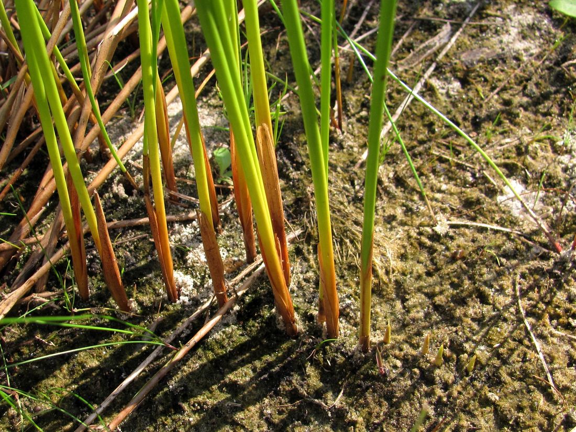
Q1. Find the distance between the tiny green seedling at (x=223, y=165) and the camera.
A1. 0.356 meters

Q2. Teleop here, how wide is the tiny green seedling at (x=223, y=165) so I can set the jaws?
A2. 0.007 meters

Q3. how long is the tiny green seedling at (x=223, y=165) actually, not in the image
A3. 0.017 meters

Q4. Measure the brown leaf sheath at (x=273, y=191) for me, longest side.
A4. 0.061 meters

